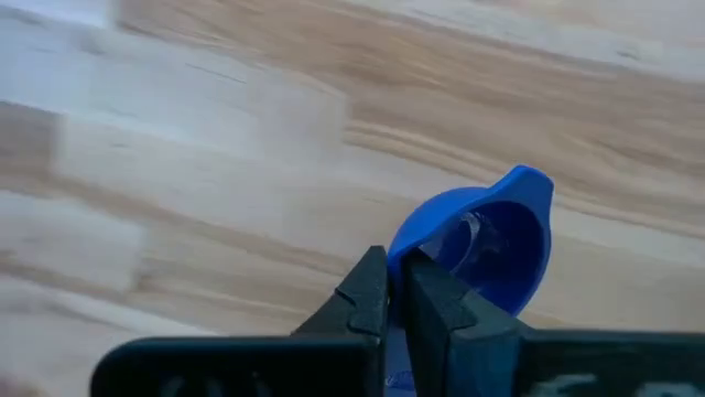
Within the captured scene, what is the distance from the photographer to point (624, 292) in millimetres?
162

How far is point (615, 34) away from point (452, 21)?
69 millimetres

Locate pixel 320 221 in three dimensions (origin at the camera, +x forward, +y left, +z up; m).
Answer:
(0.168, 0.019, -0.010)

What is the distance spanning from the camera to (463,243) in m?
0.12

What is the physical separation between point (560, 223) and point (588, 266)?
24 mm

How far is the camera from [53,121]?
17.2 centimetres

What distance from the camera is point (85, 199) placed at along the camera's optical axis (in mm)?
175

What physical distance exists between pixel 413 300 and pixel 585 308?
0.13m

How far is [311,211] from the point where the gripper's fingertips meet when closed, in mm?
69

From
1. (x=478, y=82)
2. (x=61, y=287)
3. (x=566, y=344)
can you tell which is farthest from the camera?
(x=61, y=287)

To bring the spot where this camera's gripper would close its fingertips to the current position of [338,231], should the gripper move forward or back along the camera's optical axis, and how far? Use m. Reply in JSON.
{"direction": "forward", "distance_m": 0.059}

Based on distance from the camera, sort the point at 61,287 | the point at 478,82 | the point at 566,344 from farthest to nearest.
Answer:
the point at 61,287, the point at 478,82, the point at 566,344

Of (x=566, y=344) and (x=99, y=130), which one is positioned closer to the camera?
(x=566, y=344)

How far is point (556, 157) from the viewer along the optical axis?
0.16 m

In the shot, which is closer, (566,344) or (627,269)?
(566,344)

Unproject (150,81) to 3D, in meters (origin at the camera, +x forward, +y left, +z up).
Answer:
(0.167, 0.099, 0.056)

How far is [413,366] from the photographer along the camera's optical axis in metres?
0.08

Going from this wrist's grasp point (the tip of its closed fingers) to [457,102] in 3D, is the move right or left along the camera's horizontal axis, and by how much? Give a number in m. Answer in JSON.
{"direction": "right", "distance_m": 0.033}

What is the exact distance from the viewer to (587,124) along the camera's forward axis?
0.15 meters

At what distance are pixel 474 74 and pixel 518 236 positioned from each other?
0.248 feet

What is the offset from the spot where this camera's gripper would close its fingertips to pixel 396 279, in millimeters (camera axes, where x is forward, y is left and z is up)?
(-18, 1, -2)

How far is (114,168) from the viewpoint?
0.17 m

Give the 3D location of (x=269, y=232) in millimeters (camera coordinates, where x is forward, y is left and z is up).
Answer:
(170, 43, -15)

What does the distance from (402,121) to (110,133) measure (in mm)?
140

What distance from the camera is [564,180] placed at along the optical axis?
0.16 meters

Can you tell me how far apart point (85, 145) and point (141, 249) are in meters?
0.06
